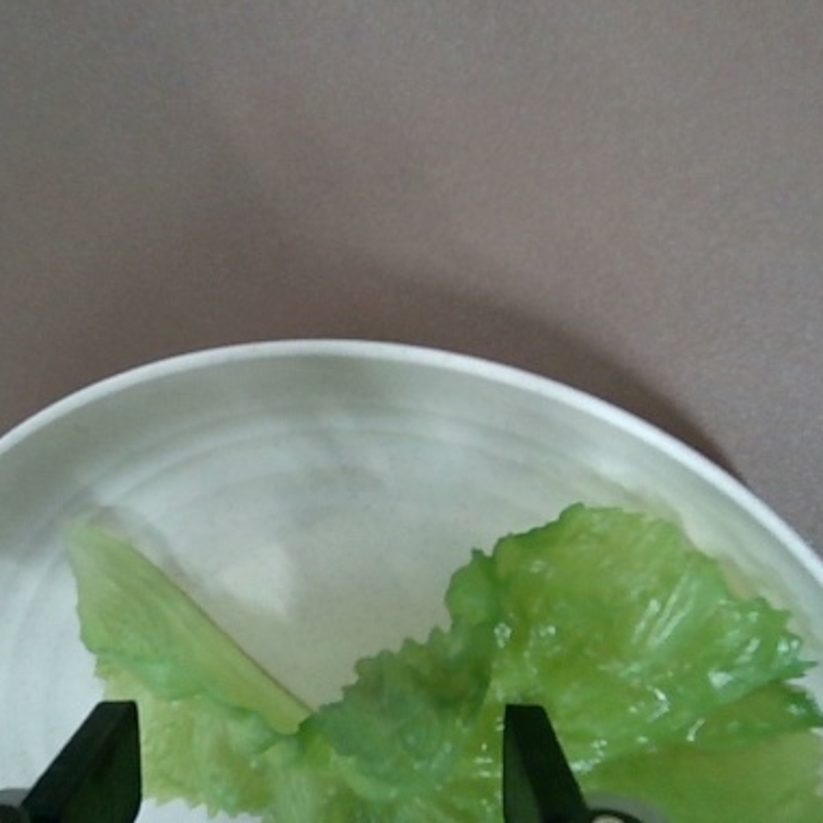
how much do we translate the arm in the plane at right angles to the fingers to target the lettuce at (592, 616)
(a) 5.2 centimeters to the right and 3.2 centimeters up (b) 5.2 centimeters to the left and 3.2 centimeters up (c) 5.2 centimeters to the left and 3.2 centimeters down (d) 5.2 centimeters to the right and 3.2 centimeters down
a
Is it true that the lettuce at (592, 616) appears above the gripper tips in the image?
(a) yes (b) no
a
